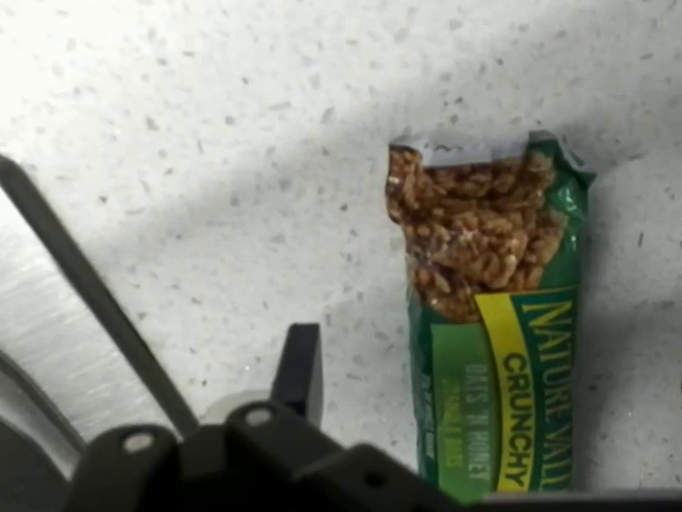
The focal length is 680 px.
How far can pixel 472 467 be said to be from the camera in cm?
16.7

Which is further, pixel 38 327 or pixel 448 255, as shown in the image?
pixel 38 327

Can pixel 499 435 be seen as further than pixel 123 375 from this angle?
No

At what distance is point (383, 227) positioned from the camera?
0.579 ft

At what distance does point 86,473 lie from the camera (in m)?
0.10

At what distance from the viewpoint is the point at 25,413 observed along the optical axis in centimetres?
20.2

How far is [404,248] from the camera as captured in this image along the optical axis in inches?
6.99

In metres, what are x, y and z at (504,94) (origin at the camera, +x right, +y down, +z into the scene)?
(0.040, -0.039, 0.164)

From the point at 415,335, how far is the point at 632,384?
0.07 meters

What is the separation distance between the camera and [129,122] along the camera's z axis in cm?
17.4

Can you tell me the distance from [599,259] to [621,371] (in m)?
0.03

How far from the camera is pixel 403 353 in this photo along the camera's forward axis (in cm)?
18.6

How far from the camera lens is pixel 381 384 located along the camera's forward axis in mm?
189

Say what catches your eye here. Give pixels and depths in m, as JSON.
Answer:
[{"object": "sink", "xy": [7, 297], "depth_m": 0.188}, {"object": "green-wrapped bar", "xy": [490, 380], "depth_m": 0.159}]

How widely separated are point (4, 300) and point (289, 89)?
0.318 feet

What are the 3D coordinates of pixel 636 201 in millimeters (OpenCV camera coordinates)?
(75, -14, 169)

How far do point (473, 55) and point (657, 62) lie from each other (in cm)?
4.4
